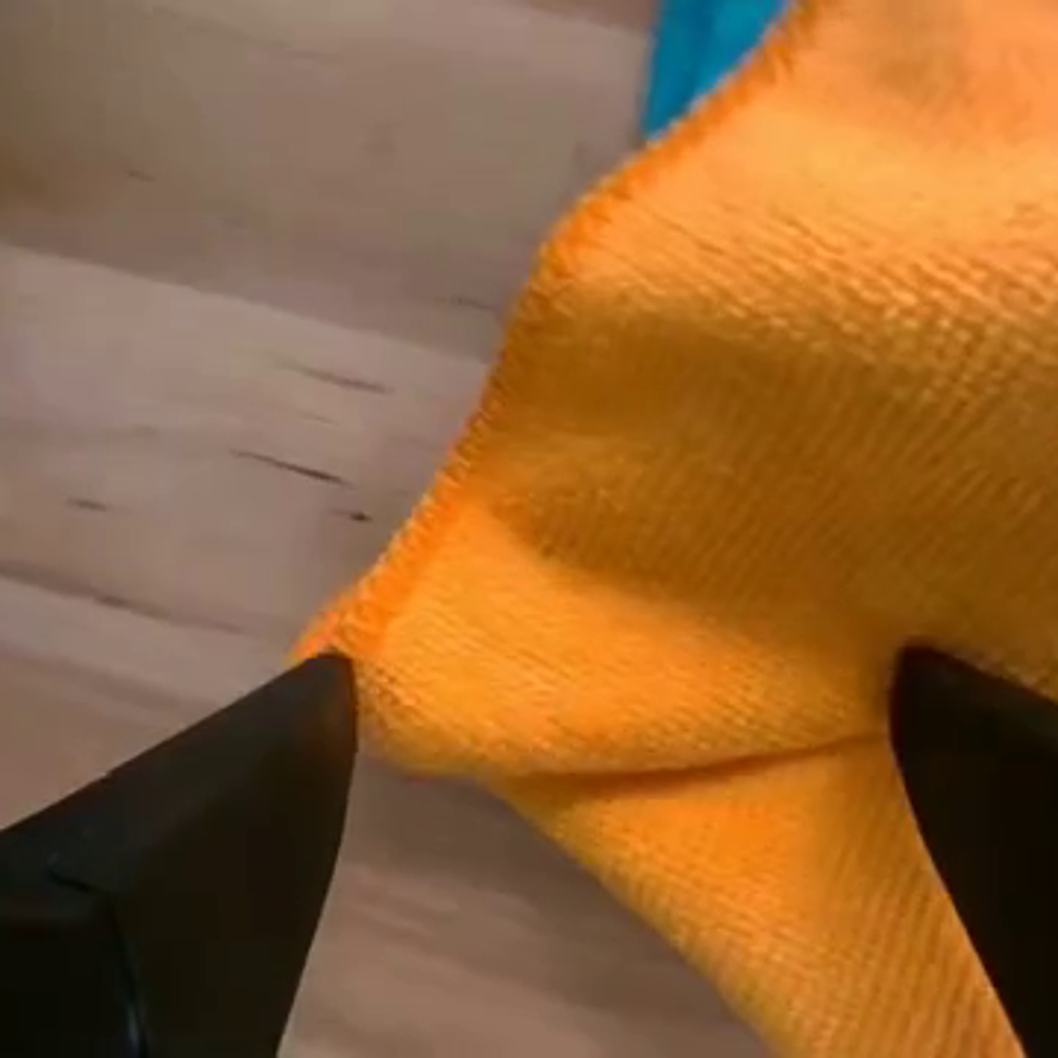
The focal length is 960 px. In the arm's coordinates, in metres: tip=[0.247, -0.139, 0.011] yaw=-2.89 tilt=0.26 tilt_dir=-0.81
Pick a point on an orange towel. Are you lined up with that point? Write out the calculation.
Orange towel: pixel (983, 377)
Spot straight below the gripper: (640, 693)
Gap right in the image ≈ 0.030 m
Gap up in the image ≈ 0.036 m
Image right, in the arm's axes = (cos(yaw), sin(yaw)) = (cos(-2.89), sin(-2.89)) = (-0.969, -0.249)
Image up, in the arm's axes = (-sin(yaw), cos(yaw)) = (0.249, -0.969)
Move = gap right · image right + gap up · image up = 0.030 · (-0.969, -0.249) + 0.036 · (0.249, -0.969) = (-0.020, -0.042) m
New position = tip + move = (0.247, -0.139) + (-0.020, -0.042) = (0.227, -0.181) m
Length of the move = √((-0.020)² + (-0.042)²) = 0.047 m
Lined up (within 0.02 m)? 0.047 ≥ 0.02, so no
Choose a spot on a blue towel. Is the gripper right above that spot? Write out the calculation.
Blue towel: pixel (715, 48)
Spot straight below the gripper: (640, 693)
Gap right in the image ≈ 0.007 m
Gap up in the image ≈ 0.077 m
Image right, in the arm's axes = (cos(yaw), sin(yaw)) = (cos(-2.89), sin(-2.89)) = (-0.969, -0.249)
Image up, in the arm's axes = (-sin(yaw), cos(yaw)) = (0.249, -0.969)
Move = gap right · image right + gap up · image up = 0.007 · (-0.969, -0.249) + 0.077 · (0.249, -0.969) = (0.012, -0.076) m
New position = tip + move = (0.247, -0.139) + (0.012, -0.076) = (0.259, -0.215) m
Length of the move = √(0.012² + (-0.076)²) = 0.077 m
Lined up (within 0.02 m)? 0.077 ≥ 0.02, so no
